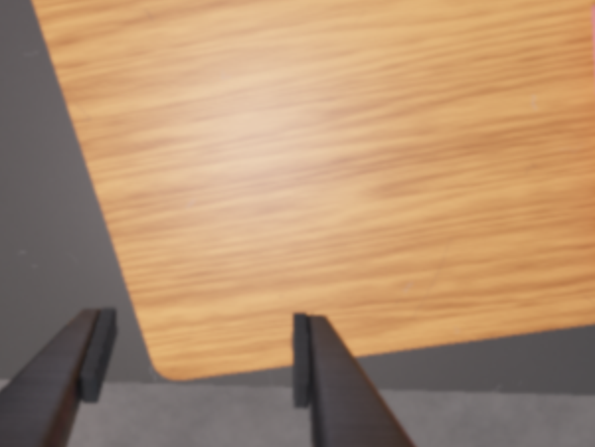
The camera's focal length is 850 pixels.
Need the closer of pixel (x=586, y=283) and pixel (x=538, y=440) to the camera. Reply in plain English.
Pixel (x=586, y=283) sits closer.
Taking depth into account, what's the distance between pixel (x=259, y=424) and pixel (x=26, y=30)? Reply in plain English.
They're about 991 mm apart.
Which one is closer up, pixel (x=220, y=402) or pixel (x=26, y=30)? Reply in plain English.
Closer: pixel (x=26, y=30)
how far away is pixel (x=220, y=402) from pixel (x=362, y=238)
Reply in plain English.
~901 mm
